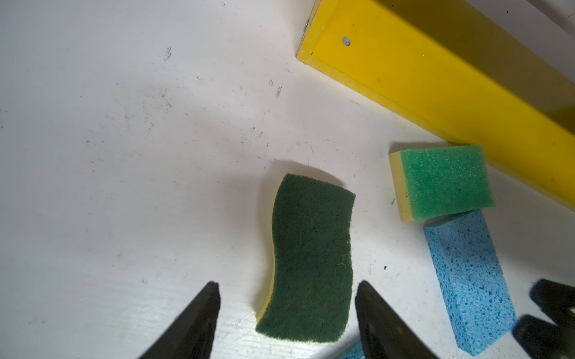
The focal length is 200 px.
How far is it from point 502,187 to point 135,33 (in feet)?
1.433

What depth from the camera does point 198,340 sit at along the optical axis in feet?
0.247

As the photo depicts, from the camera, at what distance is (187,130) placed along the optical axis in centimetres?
16.7

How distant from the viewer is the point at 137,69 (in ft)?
0.537

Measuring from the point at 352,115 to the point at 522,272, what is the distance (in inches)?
11.14

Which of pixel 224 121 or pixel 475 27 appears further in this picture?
pixel 475 27

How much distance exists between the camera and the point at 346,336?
0.179 meters

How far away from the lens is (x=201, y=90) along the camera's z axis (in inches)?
6.90

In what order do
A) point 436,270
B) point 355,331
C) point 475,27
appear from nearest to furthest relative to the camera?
point 355,331 → point 436,270 → point 475,27

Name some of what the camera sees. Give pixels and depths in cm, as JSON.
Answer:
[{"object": "dark-green scourer", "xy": [311, 258], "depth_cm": 15.7}]

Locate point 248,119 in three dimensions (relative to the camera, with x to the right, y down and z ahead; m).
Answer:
(-0.035, -0.047, 0.183)

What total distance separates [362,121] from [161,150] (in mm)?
192

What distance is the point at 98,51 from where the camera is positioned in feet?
0.518

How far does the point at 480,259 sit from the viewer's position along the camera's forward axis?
215 mm

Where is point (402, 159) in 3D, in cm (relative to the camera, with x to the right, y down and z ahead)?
(11.7, -1.5, 20.2)

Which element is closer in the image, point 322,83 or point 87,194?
point 87,194

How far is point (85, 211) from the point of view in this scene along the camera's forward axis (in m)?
0.141

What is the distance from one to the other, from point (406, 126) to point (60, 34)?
0.322m
